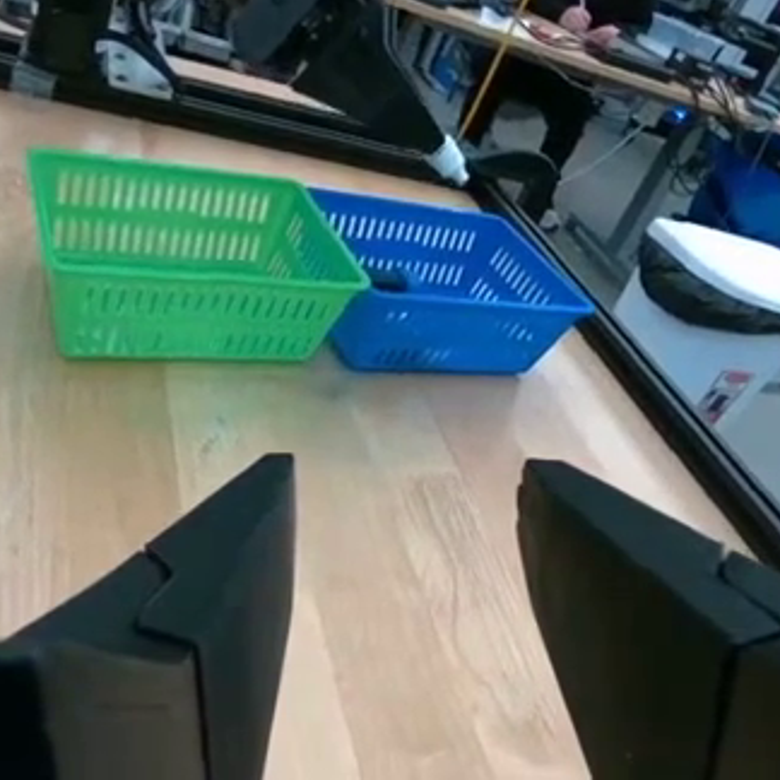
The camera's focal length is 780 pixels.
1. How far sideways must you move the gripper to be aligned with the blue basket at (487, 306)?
2.8 inches to the right
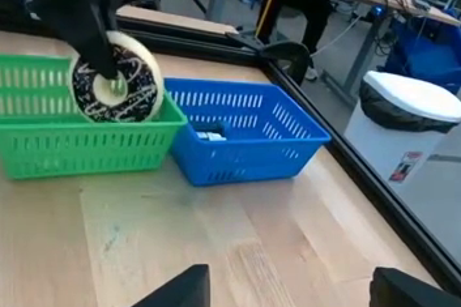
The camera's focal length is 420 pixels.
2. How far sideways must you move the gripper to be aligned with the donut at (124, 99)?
4.6 inches to the left
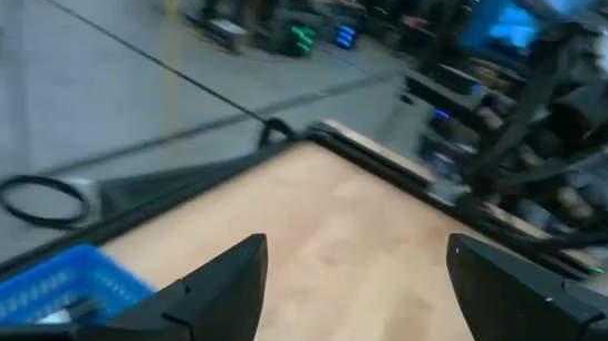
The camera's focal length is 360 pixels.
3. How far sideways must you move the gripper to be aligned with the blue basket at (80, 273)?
8.5 inches to the left
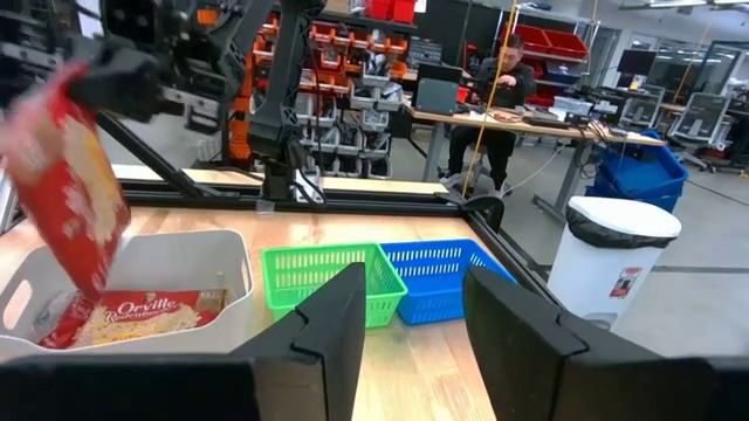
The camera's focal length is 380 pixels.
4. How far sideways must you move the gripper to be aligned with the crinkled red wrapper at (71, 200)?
9.0 inches to the left
